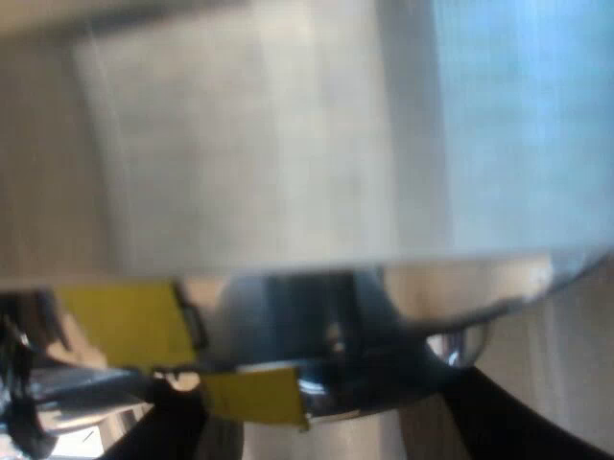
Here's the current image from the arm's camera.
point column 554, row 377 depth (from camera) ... 15.8 cm.
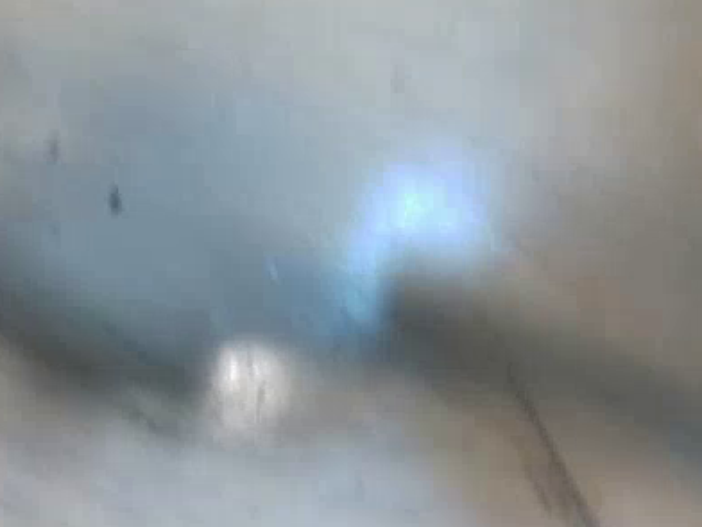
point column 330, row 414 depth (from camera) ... 29.7 cm.
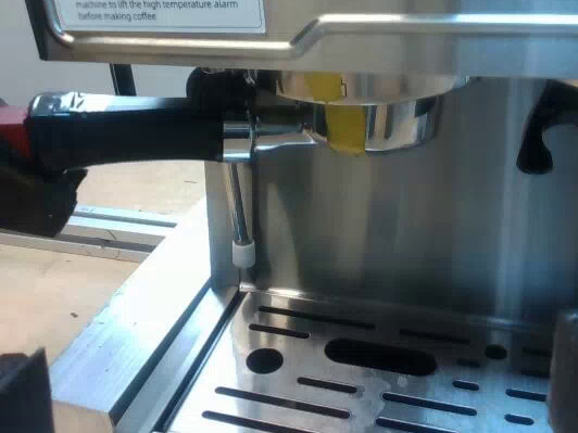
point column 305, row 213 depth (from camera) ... 35.5 cm.
